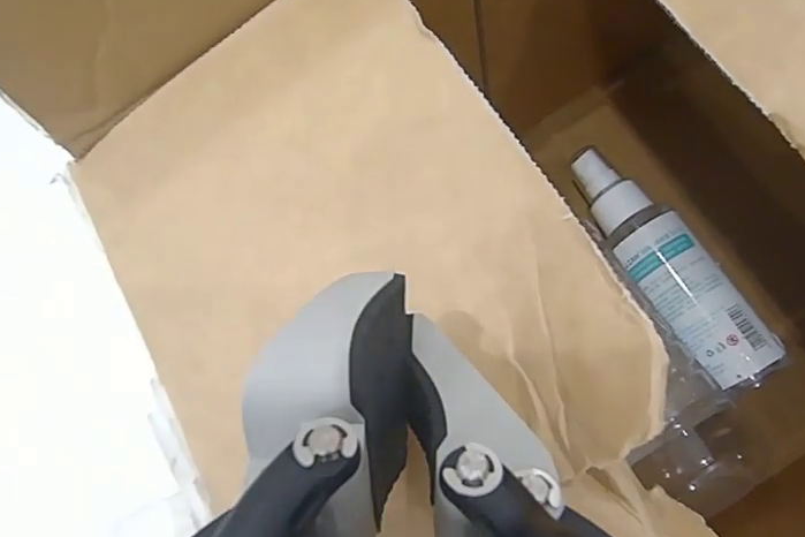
Q1. How long is the printed label at column 661, row 256 from one end to the other? In centimeters, please.
A1. 8 cm

